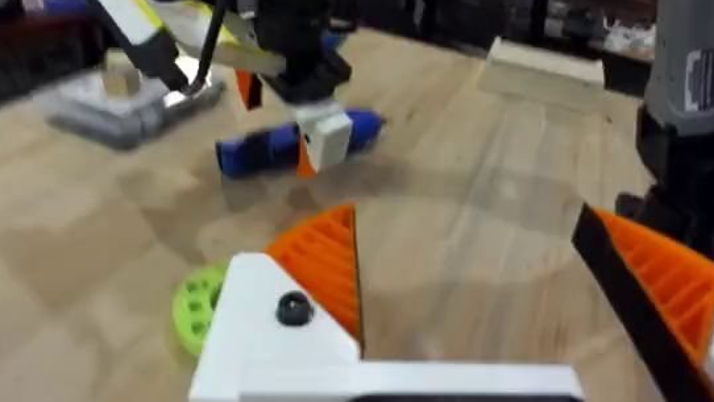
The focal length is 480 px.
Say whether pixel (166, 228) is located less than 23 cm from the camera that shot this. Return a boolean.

false

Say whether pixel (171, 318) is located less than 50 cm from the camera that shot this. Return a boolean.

true

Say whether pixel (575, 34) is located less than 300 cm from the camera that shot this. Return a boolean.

true

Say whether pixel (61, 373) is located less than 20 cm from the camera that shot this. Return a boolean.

false

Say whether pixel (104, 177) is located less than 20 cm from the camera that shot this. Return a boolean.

false

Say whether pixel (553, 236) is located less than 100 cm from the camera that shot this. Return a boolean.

true

